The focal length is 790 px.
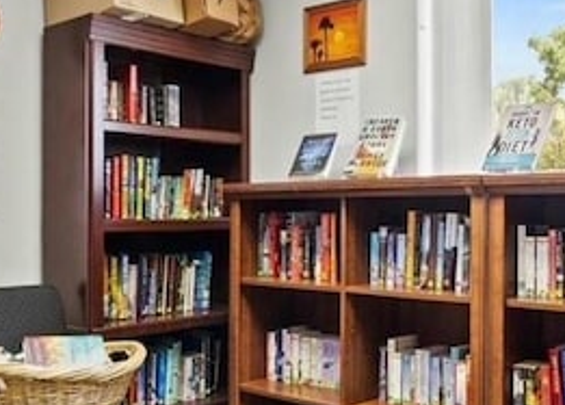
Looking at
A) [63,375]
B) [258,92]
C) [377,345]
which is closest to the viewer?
[63,375]

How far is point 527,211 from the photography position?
7.93ft

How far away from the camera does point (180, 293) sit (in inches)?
127

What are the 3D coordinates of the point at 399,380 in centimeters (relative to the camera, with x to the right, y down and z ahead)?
(40, 60, 262)

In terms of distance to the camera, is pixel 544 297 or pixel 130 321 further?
pixel 130 321

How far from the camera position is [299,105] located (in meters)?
3.27

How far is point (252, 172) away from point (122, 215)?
2.17 ft

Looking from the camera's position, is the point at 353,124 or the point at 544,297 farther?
the point at 353,124

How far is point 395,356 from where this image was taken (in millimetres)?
2637

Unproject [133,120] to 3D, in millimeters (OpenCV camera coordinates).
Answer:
(-575, -316, 3095)

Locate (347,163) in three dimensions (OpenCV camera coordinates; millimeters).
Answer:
(250, -146, 2995)

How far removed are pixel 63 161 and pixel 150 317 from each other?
2.24ft

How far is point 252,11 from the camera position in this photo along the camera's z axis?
10.9 ft

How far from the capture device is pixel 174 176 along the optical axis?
333 cm

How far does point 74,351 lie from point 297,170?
1135 mm

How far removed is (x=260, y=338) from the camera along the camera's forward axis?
3031mm

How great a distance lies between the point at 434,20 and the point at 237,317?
131cm

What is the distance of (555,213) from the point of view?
2413 millimetres

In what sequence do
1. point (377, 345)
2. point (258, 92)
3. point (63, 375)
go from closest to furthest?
point (63, 375), point (377, 345), point (258, 92)

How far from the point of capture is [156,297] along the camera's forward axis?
315 cm

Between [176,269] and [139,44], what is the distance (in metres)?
0.90

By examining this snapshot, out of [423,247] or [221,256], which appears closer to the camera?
[423,247]

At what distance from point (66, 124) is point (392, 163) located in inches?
47.6
